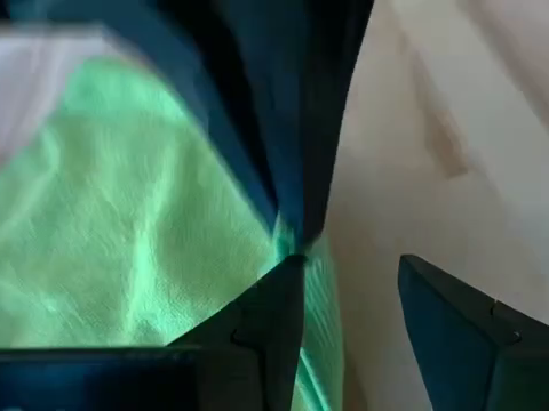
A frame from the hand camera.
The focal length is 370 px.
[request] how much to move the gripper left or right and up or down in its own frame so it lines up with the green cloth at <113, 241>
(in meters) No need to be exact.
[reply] 0.13 meters left and 0.03 meters down
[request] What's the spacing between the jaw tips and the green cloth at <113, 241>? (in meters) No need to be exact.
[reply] ~0.16 meters
